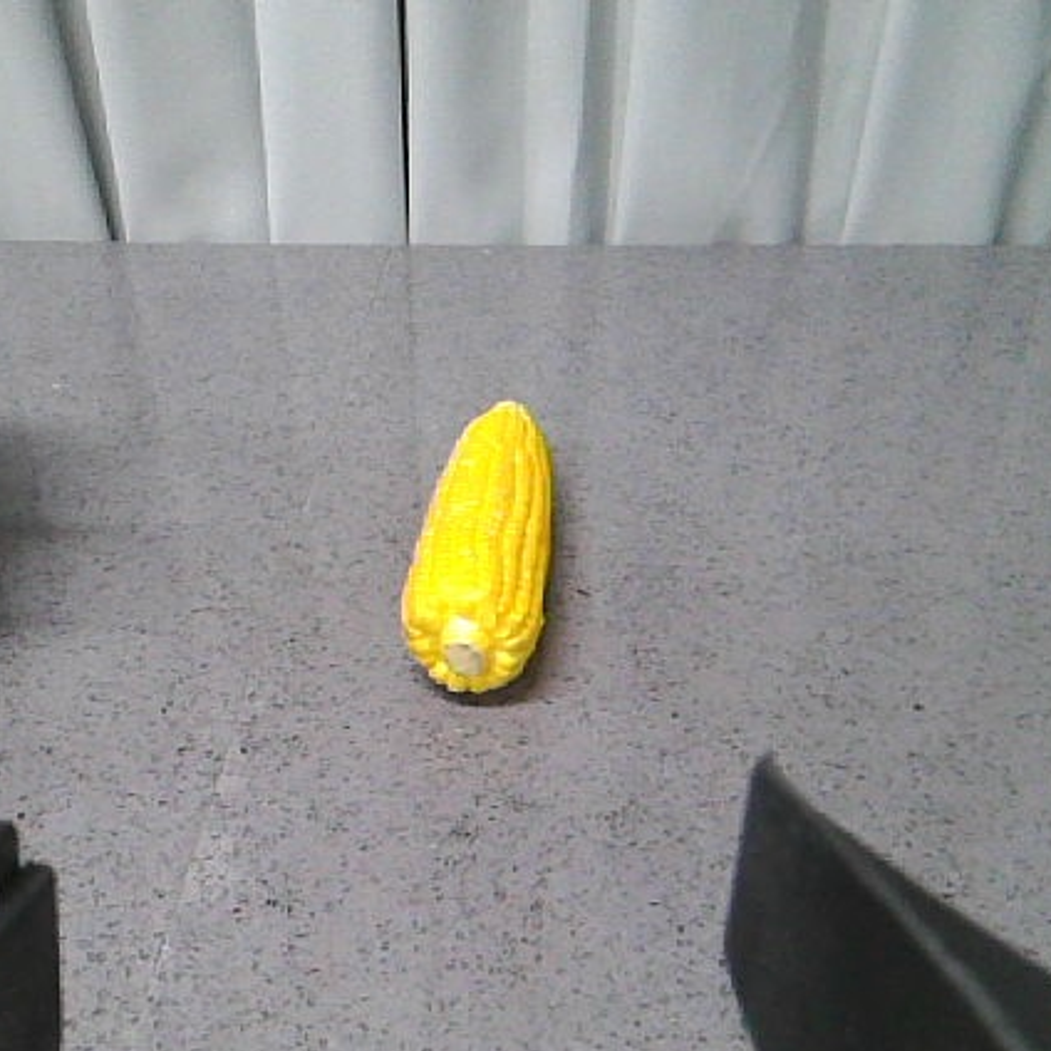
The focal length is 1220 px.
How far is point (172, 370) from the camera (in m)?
0.663
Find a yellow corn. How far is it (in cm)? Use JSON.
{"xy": [477, 576], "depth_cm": 42.4}
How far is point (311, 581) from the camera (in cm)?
50.3
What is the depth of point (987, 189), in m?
0.720
